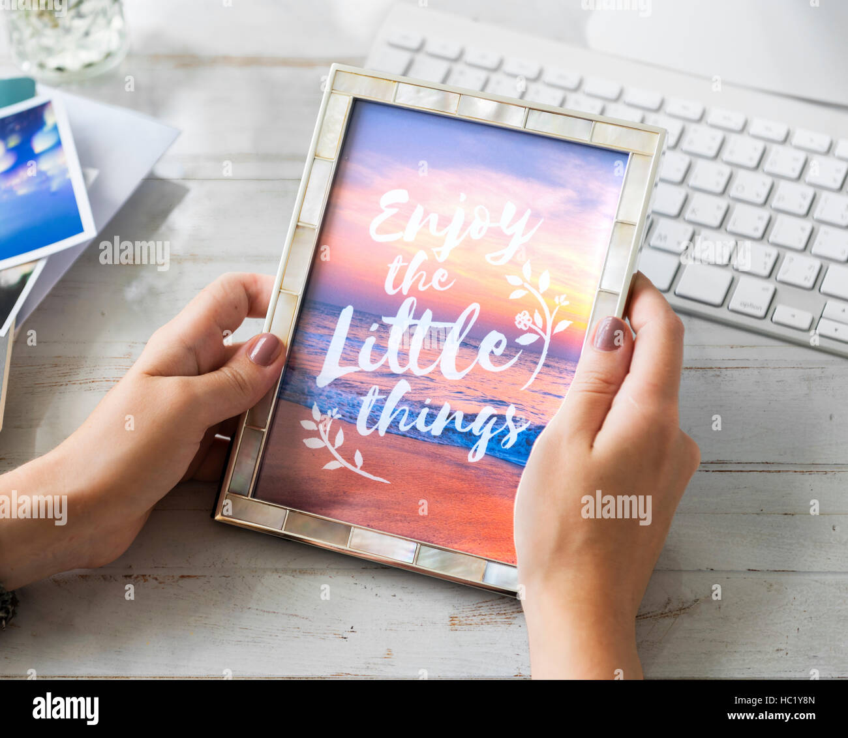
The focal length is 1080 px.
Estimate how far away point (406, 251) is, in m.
0.460
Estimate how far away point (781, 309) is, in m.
0.502
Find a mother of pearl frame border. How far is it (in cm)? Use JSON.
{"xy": [299, 268], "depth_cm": 46.0}
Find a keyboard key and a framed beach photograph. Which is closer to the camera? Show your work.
Keyboard key: pixel (704, 284), depth ≈ 50.8 cm
Framed beach photograph: pixel (436, 316), depth ≈ 45.7 cm
Compare the depths: 45.7 < 50.8
Answer: framed beach photograph
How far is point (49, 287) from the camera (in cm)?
52.0
